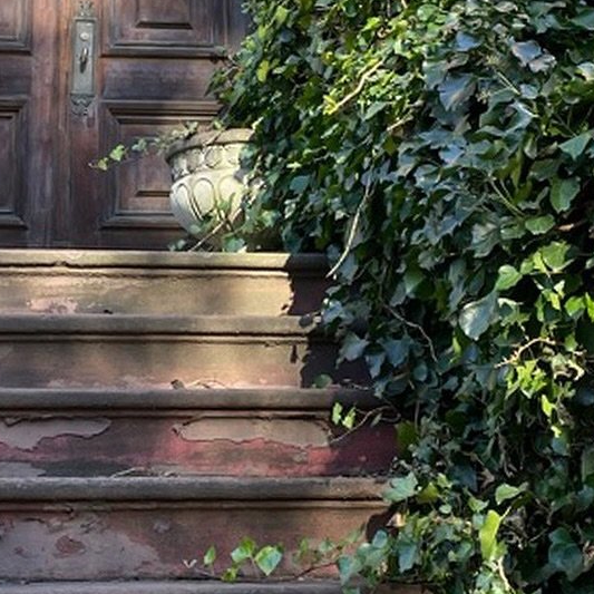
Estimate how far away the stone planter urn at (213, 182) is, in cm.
517.2
